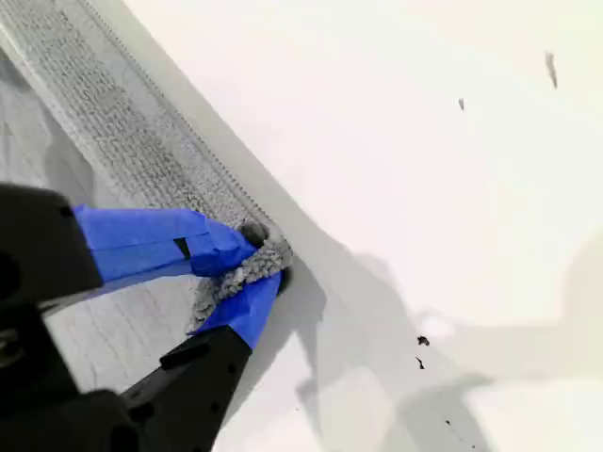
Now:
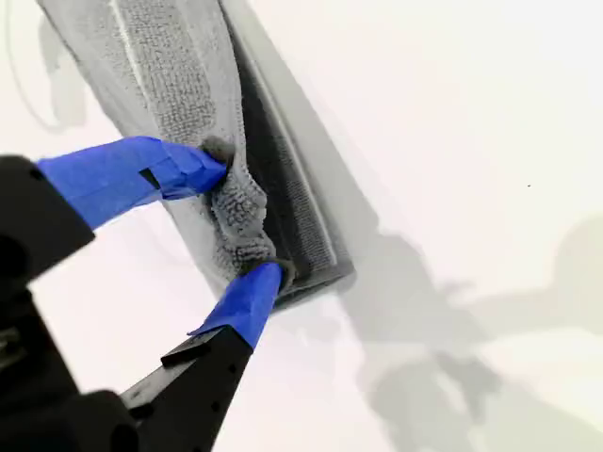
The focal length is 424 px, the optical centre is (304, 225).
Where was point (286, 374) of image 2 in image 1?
out of view
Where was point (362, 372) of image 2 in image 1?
out of view
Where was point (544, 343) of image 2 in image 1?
out of view
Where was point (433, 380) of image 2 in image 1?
out of view
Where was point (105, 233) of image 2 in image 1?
hidden
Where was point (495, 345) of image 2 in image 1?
out of view
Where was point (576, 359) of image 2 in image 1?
out of view
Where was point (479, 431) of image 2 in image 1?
out of view
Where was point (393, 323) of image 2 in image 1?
out of view
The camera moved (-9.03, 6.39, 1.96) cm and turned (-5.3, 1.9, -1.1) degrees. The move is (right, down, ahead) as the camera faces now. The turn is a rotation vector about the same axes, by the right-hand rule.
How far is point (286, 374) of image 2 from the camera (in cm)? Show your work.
In image 1: out of view, so can't triangulate
Depth: about 24.6 cm
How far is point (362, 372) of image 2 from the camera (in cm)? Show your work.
In image 1: out of view, so can't triangulate
Depth: about 22.0 cm
